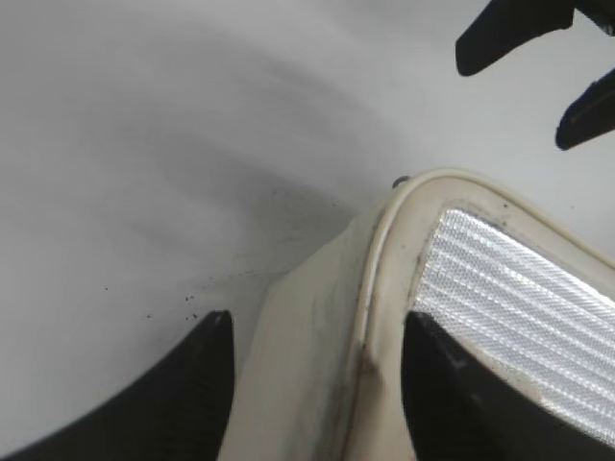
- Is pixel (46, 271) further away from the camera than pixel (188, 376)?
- Yes
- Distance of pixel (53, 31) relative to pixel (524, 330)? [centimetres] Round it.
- 31 centimeters
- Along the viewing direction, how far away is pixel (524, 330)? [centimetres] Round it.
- 17 centimeters
